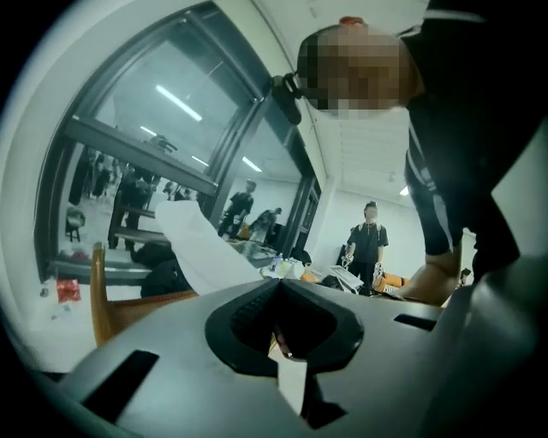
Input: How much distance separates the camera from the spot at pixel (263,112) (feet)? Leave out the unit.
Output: 2.8
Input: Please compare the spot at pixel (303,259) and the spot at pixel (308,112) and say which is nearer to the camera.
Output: spot at pixel (308,112)
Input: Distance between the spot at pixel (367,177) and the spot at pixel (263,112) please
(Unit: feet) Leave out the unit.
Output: 10.7
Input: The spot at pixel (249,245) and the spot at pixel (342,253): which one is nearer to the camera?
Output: spot at pixel (249,245)
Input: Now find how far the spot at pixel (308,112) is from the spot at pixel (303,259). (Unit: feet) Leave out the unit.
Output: 8.2
